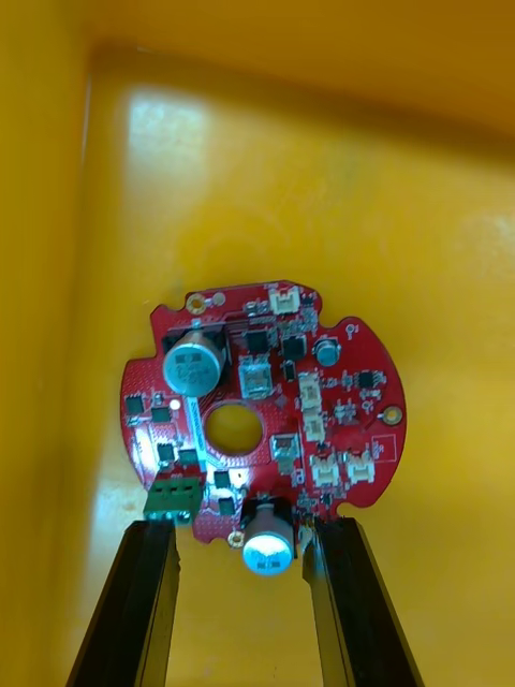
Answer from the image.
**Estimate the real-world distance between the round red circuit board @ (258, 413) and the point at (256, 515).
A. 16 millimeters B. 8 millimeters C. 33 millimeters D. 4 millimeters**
C. 33 millimeters

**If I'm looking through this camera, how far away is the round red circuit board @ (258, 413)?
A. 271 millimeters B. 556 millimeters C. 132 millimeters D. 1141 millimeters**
C. 132 millimeters

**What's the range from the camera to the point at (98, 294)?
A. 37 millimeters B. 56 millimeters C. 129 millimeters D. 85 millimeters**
C. 129 millimeters

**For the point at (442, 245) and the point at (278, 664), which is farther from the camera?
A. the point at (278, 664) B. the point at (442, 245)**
A. the point at (278, 664)

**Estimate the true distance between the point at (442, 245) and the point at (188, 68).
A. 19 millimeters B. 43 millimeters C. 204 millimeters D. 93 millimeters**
D. 93 millimeters

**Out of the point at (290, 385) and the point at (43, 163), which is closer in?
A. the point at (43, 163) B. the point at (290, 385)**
A. the point at (43, 163)

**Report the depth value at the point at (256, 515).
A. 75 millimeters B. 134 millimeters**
B. 134 millimeters

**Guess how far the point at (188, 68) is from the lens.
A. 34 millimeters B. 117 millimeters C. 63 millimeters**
B. 117 millimeters

